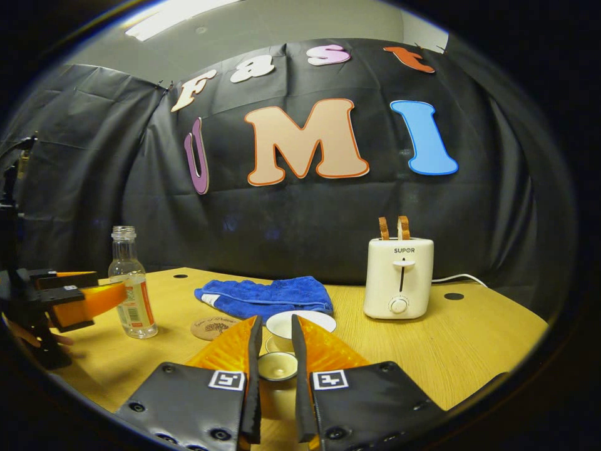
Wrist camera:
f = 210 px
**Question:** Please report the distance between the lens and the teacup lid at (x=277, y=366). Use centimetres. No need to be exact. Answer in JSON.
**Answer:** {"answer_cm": 9}

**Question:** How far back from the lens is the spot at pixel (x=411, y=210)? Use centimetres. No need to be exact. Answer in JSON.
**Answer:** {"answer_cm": 51}

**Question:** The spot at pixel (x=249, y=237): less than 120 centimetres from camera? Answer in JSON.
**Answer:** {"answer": true}

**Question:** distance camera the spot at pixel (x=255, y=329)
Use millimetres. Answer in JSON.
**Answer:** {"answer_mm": 111}

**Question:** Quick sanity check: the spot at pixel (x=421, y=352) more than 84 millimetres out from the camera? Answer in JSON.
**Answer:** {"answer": true}

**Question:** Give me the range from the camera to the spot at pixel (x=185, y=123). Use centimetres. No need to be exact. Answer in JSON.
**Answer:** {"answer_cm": 75}

